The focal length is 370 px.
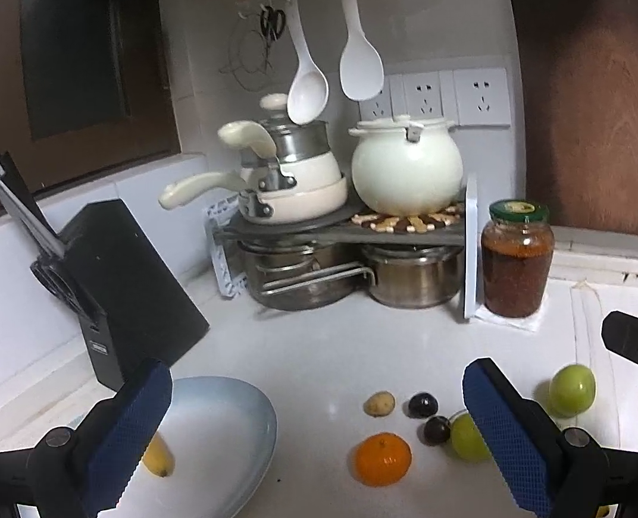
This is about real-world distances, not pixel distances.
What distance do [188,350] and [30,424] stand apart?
0.265 m

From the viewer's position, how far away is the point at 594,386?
0.851 ft

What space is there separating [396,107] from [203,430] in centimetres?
53.9

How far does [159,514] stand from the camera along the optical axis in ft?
0.784

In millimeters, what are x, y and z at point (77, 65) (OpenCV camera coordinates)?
(-387, -310, 430)

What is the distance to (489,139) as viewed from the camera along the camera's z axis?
505 millimetres

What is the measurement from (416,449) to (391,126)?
1.195 feet

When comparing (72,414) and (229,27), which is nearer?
(72,414)

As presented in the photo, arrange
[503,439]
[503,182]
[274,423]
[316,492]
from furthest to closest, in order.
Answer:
[503,182], [274,423], [316,492], [503,439]

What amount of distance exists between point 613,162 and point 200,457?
635 mm

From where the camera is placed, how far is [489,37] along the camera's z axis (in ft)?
1.420

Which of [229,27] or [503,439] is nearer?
[503,439]

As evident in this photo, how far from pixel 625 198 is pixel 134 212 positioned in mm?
737

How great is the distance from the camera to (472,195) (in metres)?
0.395

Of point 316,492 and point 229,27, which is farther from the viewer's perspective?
point 229,27

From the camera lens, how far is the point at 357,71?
0.464 m

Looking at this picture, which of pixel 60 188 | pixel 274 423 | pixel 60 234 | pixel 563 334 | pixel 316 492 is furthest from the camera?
pixel 60 188

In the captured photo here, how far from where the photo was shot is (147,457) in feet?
0.907

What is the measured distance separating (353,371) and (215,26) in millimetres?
615

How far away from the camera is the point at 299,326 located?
51.3cm

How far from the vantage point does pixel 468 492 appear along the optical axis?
9.24 inches

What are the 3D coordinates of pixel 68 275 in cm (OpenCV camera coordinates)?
(-26.1, 1.7, 31.7)

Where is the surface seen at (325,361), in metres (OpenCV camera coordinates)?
(0.008, 0.125, 0.432)
